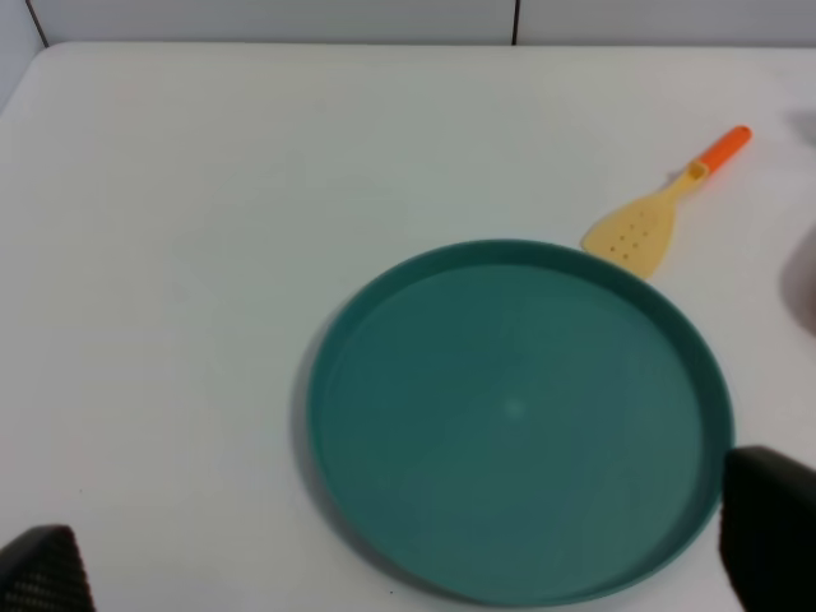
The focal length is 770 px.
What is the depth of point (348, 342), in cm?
45.3
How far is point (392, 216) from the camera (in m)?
0.535
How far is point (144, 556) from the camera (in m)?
0.376
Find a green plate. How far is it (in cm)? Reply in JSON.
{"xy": [384, 422], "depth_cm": 42.0}
